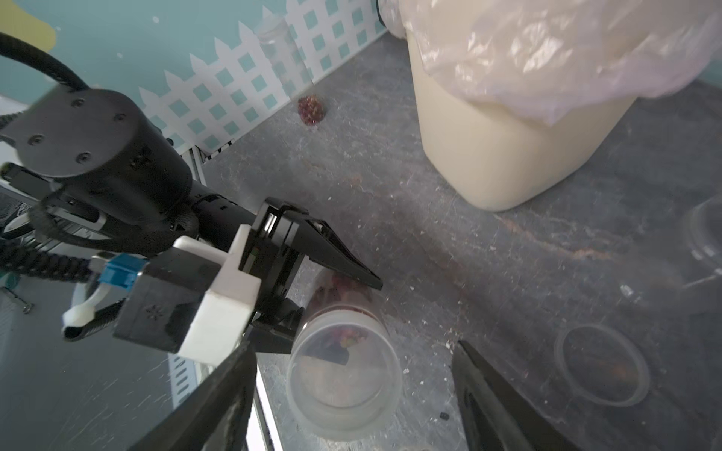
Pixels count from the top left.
- How far is the cream plastic-lined waste bin @ <508, 136> from where the picture was taken?
- 223 mm
- the camera and the spot at <258, 226> more than 340 mm apart?
- no
- Does the spot at <510, 379> lie beyond 430 mm of the camera?
- no
- I'd like the distance from the camera to the spot at <205, 81>.
- 569 mm
- Between the cream plastic-lined waste bin @ <508, 136> and the spot at <468, 196>, how far is it?
- 124 mm
- Find the distance between the spot at <468, 196> and the camera.
- 339 mm
- Can you tell how far the spot at <141, 204> is from the camera?
- 163 mm
